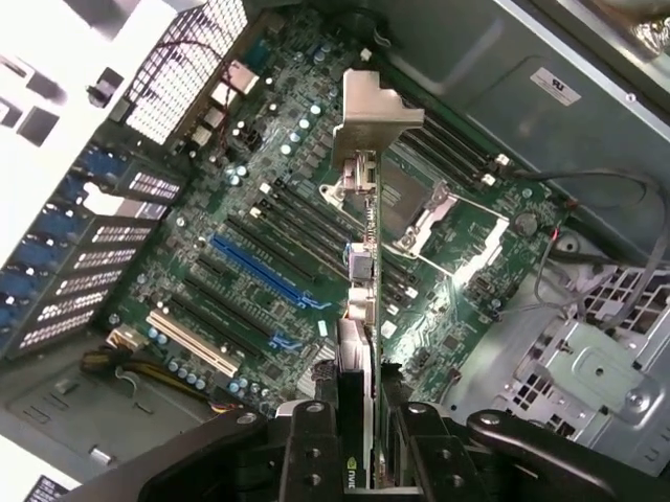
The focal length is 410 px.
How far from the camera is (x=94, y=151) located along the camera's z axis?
22.0cm

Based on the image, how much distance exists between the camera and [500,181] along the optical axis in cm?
36.1

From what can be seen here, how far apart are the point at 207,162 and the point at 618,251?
0.380m

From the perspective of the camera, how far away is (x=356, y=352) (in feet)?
0.478

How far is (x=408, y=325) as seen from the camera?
0.362 meters

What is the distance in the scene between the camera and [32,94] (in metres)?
0.336

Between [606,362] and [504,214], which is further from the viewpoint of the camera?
[504,214]

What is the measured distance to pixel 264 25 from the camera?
1.072 ft

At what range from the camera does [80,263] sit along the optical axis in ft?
0.841

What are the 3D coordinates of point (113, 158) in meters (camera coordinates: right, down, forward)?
(-0.125, -0.055, 0.231)

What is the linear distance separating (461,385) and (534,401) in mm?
62

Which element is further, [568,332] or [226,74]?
[226,74]

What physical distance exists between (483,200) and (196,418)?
11.90 inches

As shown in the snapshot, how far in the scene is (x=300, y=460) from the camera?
80 mm

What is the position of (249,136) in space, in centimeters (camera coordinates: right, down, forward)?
(-6.9, -9.8, 33.8)

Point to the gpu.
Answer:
[366, 116]

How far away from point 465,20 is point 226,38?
0.528 feet

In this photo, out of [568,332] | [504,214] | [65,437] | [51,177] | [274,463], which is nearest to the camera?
[274,463]
